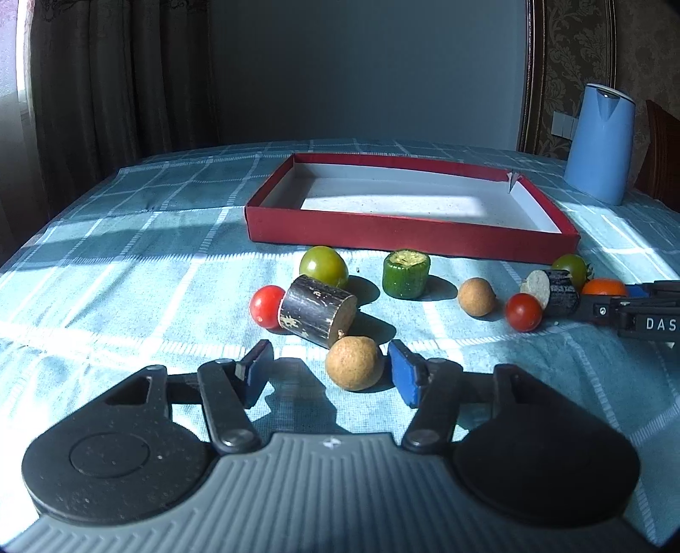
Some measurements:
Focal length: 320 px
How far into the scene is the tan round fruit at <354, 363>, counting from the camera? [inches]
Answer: Its depth is about 5.5 in.
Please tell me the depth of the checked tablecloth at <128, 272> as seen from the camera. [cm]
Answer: Depth: 23.7 cm.
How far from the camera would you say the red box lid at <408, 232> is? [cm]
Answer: Roughly 24.9 cm from the viewpoint.
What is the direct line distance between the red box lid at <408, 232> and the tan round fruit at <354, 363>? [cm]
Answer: Looks like 14.1 cm.
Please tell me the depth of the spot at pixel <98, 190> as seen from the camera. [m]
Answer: I'd estimate 0.444 m.
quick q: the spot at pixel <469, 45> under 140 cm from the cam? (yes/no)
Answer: Yes.
